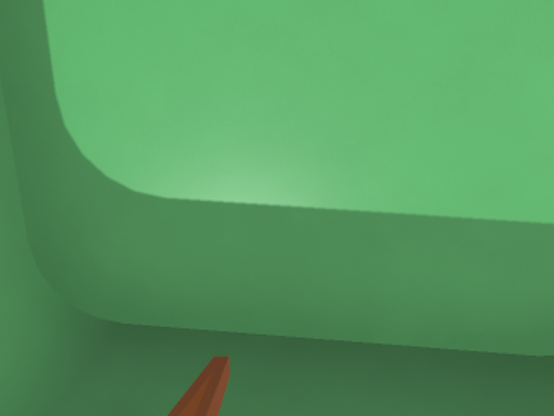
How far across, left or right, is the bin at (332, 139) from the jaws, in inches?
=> Left: 0.6 in
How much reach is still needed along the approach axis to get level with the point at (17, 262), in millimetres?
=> Approximately 97 mm
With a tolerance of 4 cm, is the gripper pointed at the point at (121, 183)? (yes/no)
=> No
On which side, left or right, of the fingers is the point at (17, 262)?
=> Left
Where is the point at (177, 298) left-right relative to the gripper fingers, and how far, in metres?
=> Left: 0.087 m
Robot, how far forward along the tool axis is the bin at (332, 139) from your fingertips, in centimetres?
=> Approximately 10.2 cm
